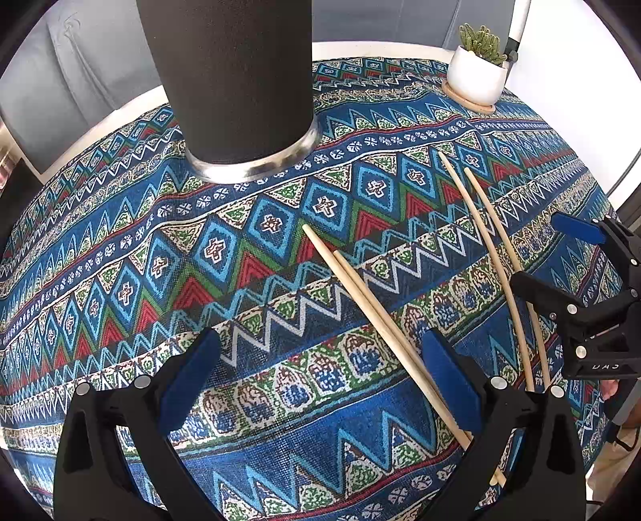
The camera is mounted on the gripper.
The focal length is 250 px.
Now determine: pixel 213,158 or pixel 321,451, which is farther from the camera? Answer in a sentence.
My answer is pixel 213,158.
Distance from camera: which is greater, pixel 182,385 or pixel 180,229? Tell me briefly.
Farther: pixel 180,229
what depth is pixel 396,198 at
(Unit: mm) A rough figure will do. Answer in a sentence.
The depth is 152 mm.
